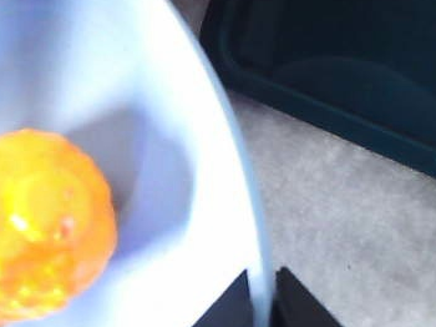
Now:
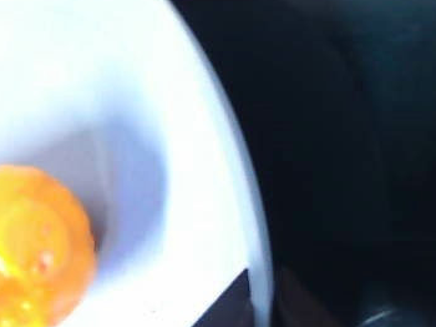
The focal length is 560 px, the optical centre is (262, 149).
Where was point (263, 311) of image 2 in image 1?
on the gripper
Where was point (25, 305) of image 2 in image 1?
moved
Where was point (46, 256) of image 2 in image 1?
moved
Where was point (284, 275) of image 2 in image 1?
on the gripper
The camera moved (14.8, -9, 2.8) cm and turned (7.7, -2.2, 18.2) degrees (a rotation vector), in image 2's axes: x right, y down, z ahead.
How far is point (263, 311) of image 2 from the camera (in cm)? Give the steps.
Same point in image 1: it moves with the camera, so can't triangulate
Depth by eye ≈ 10.4 cm
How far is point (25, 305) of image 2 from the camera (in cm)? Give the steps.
Same point in image 1: it moved, so can't triangulate
Depth by eye ≈ 11.8 cm
